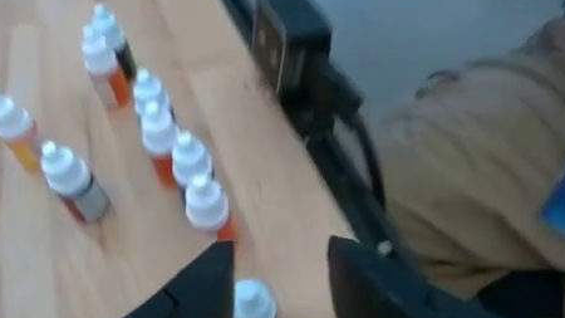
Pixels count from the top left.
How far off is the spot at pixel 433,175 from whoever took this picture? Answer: Roughly 19.3 inches.
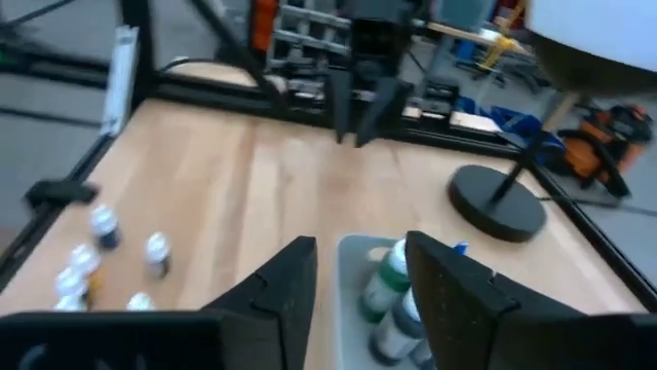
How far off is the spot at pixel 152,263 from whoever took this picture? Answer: Roughly 11.9 inches.
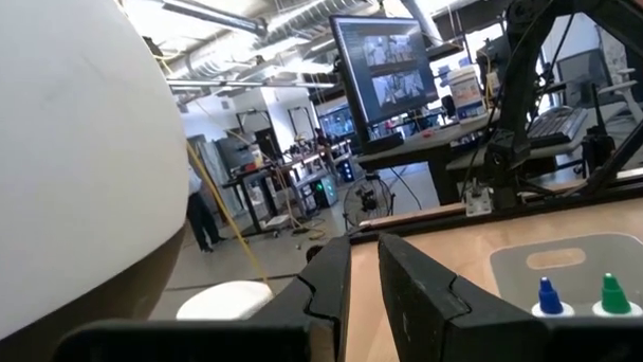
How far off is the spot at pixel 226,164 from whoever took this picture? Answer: Roughly 176.0 inches.
